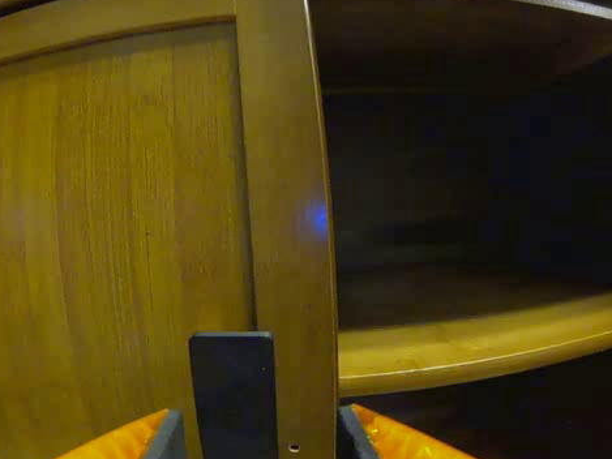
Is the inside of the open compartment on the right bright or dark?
Dark
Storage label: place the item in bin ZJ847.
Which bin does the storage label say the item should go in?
The item should go in bin ZJ847.
For the dark handle at 236,440 and the bare shelf at 505,333, which is farther from the camera? Reply in plain English.
In this photo, of the dark handle at 236,440 and the bare shelf at 505,333, the more distant one is the bare shelf.
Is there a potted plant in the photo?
No, there isn't one.
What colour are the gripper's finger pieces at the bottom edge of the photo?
The gripper's finger pieces are orange, with grey tips.
